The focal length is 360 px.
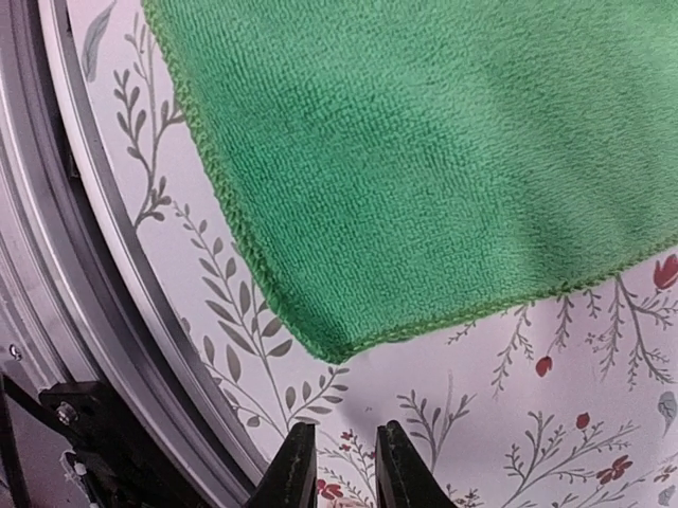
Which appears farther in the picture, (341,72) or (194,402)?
(194,402)

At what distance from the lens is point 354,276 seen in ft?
0.305

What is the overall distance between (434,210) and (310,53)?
1.89 inches

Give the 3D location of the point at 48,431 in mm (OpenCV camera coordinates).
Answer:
(-189, 116, 160)

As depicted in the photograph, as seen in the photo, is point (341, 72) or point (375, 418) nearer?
point (341, 72)

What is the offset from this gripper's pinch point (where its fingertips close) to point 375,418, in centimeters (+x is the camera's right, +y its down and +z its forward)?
(1.0, 0.3, 1.7)

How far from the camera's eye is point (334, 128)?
0.082 meters

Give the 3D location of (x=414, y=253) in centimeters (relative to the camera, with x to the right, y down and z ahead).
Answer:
(1.9, 0.0, 8.9)

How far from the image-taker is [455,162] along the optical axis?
80 millimetres

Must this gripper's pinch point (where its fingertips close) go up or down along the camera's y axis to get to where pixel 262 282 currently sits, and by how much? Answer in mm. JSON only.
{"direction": "up", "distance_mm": 44}

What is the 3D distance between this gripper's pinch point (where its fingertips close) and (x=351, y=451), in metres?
0.031

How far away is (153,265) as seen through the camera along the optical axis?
104mm

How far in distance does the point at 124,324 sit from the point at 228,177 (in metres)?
0.088

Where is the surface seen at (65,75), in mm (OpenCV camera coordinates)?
(-101, -64, 94)

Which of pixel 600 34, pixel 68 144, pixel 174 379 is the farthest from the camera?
pixel 174 379

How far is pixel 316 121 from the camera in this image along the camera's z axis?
82 millimetres

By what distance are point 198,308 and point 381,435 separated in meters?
0.066

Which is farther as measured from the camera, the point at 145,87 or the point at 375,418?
the point at 375,418

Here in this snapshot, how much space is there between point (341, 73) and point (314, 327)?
0.065 metres

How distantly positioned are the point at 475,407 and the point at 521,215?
63 millimetres

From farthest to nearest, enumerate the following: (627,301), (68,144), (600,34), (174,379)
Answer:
1. (174,379)
2. (68,144)
3. (627,301)
4. (600,34)

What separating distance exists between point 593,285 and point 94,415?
0.680 ft

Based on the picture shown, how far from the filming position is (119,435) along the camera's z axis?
134 mm

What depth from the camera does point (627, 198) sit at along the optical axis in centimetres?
7.5

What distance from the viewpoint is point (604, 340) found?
0.291 ft

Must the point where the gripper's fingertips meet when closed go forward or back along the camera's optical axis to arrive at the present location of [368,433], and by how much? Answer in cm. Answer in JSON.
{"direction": "forward", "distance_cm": 2.0}

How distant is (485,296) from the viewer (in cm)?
9.0
